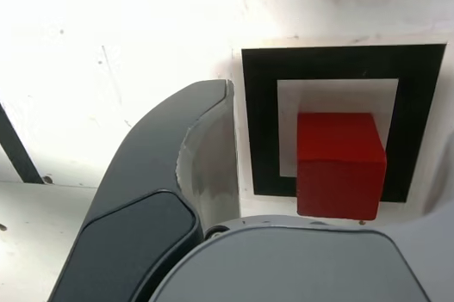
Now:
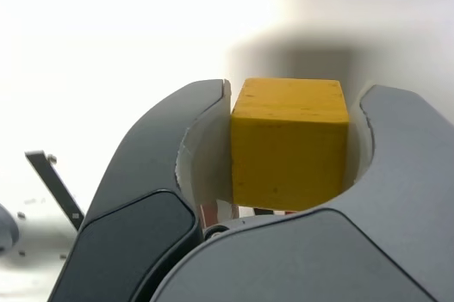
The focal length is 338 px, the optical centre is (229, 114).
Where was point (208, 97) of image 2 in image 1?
moved
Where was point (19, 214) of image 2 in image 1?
out of view
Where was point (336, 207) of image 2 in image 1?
on the gripper
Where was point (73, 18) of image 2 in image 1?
out of view
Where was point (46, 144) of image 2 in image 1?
out of view
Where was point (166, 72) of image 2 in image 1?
out of view
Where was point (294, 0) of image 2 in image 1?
out of view
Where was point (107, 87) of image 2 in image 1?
out of view
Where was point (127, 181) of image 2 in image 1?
on the gripper
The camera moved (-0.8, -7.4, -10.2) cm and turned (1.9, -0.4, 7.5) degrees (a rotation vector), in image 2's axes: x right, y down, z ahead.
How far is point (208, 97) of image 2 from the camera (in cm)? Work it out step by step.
In image 1: it moved, so can't triangulate
Depth by eye ~ 10.5 cm
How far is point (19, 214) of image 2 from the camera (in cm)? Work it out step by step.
In image 1: out of view, so can't triangulate
Depth by eye ~ 34.6 cm
